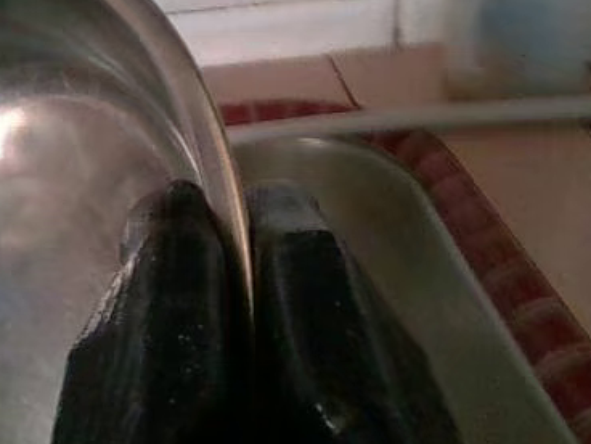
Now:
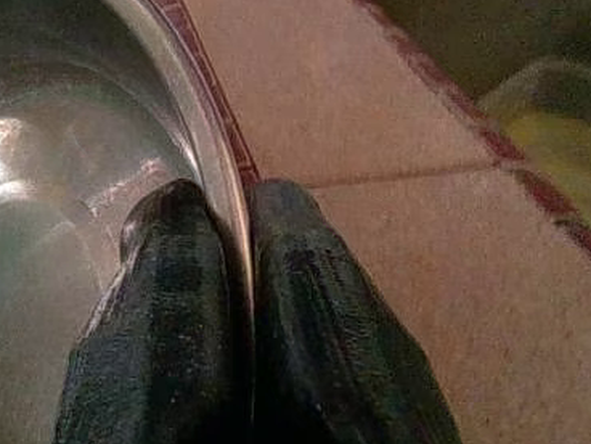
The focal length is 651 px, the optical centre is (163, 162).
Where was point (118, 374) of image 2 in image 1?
on the gripper
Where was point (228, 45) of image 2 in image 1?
[520, 220]
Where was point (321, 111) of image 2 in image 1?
out of view
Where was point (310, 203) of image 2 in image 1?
on the gripper
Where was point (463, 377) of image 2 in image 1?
out of view
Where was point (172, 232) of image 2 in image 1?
on the gripper
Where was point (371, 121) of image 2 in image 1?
out of view
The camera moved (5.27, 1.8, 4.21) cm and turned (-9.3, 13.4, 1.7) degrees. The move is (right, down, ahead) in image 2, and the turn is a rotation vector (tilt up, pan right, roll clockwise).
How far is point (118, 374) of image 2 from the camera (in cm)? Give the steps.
Match in image 1: it moves with the camera, so can't triangulate
Depth ≈ 6.1 cm
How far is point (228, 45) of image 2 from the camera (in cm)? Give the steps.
Match in image 1: (520, 220)
Lens distortion: small
With the camera's turn undone = (520, 220) rotated by (9.3, -13.4, -1.7) degrees = (341, 106)
Disparity in x = 341 - 228 = 113 px
Pixels from centre = 341 - 163 = 178 px
Depth = (focal length * move right - pixels from centre * move ahead) / disparity = (651 * 5.27 - 178 * 4.21) / 113 = (3430.77 - 749.38) / 113 = 2681.39 / 113 = 23.7 cm
